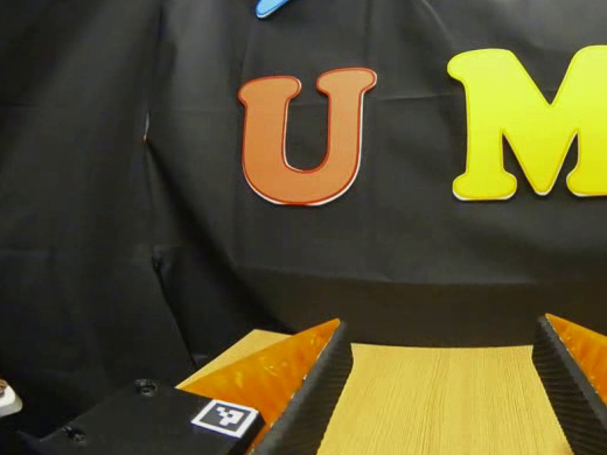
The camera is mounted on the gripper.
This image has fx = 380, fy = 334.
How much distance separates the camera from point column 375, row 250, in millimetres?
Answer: The camera is 638 mm from point column 375, row 250.
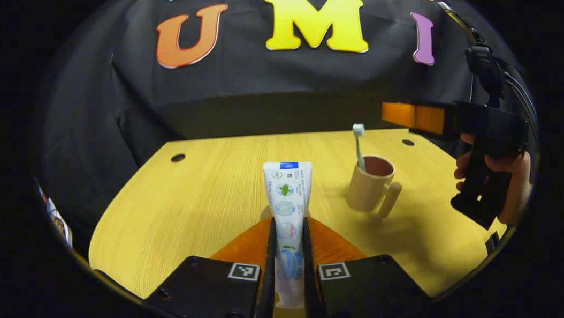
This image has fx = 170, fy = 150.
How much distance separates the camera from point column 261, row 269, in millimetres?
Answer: The camera is 72 mm from point column 261, row 269.
